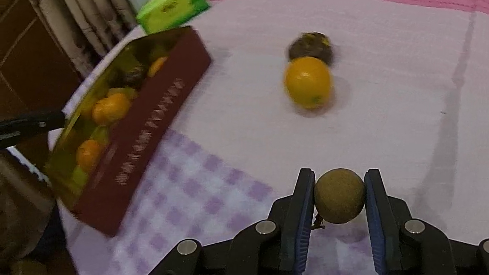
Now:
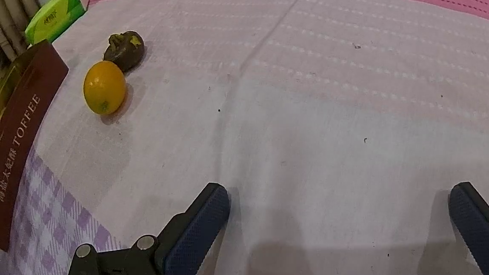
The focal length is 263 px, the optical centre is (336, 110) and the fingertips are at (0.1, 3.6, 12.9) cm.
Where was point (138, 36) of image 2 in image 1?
[325, 38]
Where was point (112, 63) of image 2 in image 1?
[318, 60]
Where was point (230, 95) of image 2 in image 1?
[447, 100]
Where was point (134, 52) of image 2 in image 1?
[327, 53]
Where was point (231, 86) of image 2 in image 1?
[445, 93]
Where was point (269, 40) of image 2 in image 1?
[468, 60]
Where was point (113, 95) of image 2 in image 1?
[323, 90]
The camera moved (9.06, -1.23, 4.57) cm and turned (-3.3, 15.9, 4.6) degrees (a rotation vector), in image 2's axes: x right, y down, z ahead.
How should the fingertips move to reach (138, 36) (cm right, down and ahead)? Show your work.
Match in image 1: (325, 38)
Lens distortion: too large to triangulate
Depth ≈ 16.9 cm
Right of the camera ≈ -16.8 cm
Down from the camera ≈ -6.3 cm
Offset = (right, down, depth) - fingertips = (-16.8, -6.3, 16.9) - (0.1, 3.6, 12.9) = (-16.9, -9.9, 4.0) cm
Between the fingers? no
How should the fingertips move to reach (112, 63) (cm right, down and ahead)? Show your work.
Match in image 1: (318, 60)
Lens distortion: too large to triangulate
Depth ≈ 13.6 cm
Right of the camera ≈ -16.1 cm
Down from the camera ≈ -3.4 cm
Offset = (right, down, depth) - fingertips = (-16.1, -3.4, 13.6) - (0.1, 3.6, 12.9) = (-16.2, -7.0, 0.7) cm
Between the fingers? no
